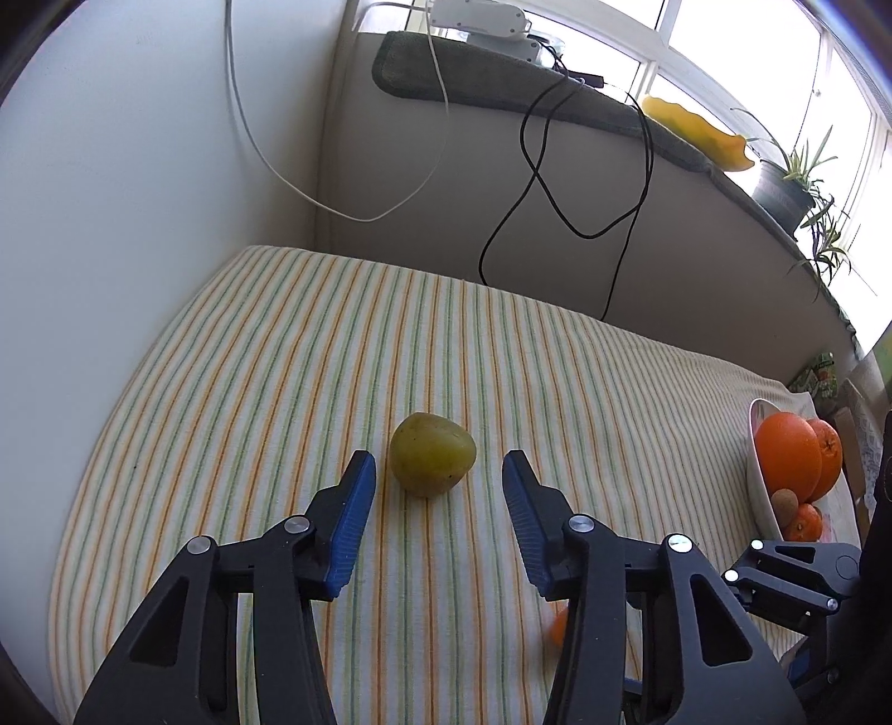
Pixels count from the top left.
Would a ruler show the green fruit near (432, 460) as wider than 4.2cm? No
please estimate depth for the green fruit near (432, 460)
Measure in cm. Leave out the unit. 12.0
